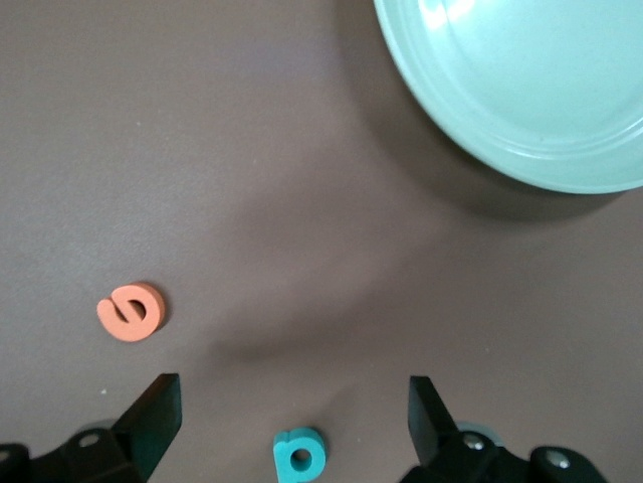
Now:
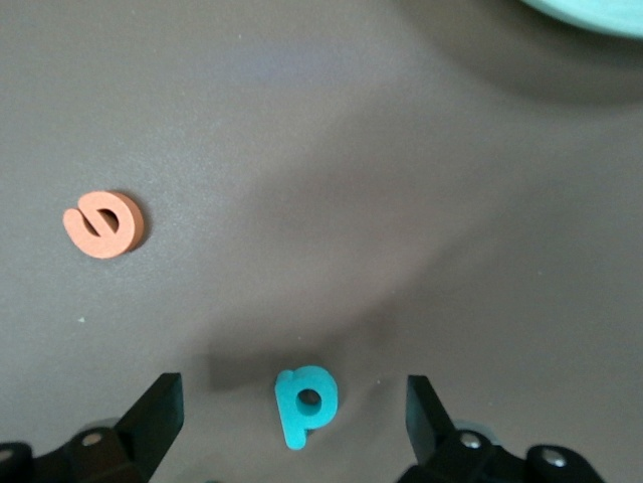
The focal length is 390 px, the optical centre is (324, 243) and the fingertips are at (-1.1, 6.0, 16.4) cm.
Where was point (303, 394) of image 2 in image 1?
[296, 453]
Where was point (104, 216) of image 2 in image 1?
[134, 306]
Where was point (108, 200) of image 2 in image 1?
[136, 292]
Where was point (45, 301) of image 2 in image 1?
[73, 378]
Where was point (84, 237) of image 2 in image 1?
[115, 324]
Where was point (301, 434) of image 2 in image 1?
out of view
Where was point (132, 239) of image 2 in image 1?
[157, 324]
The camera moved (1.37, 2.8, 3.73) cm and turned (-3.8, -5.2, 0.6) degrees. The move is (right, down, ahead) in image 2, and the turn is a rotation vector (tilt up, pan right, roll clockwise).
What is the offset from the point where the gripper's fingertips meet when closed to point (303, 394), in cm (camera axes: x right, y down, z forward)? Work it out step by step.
Same point in image 1: (296, 453)
Lens distortion: small
Corrected for the turn = (296, 453) rotated by (3.8, 5.2, -0.6) degrees = (334, 420)
Parallax in x = 334 - 303 = 31 px
Pixels from centre = 334 - 324 = 10 px
Depth = (focal length * move right - pixels from centre * move ahead) / parallax = (390 * 1.37 - 10 * 3.73) / 31 = (534.3 - 37.3) / 31 = 497 / 31 = 16.0 cm
Right of the camera = (x - centre x) * depth / focal length = (303 - 324) * 16.0 / 390 = -0.9 cm
Down from the camera = (y - centre y) * depth / focal length = (394 - 243) * 16.0 / 390 = 6.2 cm
Offset = (right, down, depth) - fingertips = (-0.9, 6.2, 16.0) - (-1.1, 6.0, 16.4) = (0.2, 0.2, -0.4) cm
If I closed now, would that point be between the fingertips? yes
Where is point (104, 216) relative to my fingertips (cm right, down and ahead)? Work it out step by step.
Same point in image 1: (134, 306)
Lens distortion: small
Corrected for the turn = (134, 306) rotated by (3.8, 5.2, -0.6) degrees = (178, 280)
Parallax in x = 178 - 104 = 74 px
Pixels from centre = 178 - 324 = -146 px
Depth = (focal length * move right - pixels from centre * move ahead) / parallax = (390 * 1.37 - (-146) * 3.73) / 74 = (534.3 - (-544.58)) / 74 = 1078.88 / 74 = 14.6 cm
Right of the camera = (x - centre x) * depth / focal length = (104 - 324) * 14.6 / 390 = -8.2 cm
Down from the camera = (y - centre y) * depth / focal length = (216 - 243) * 14.6 / 390 = -1.0 cm
Offset = (right, down, depth) - fingertips = (-8.2, -1.0, 14.6) - (-1.1, 6.0, 16.4) = (-7.1, -7.0, -1.8) cm
If I closed now, would that point be between the fingertips? no
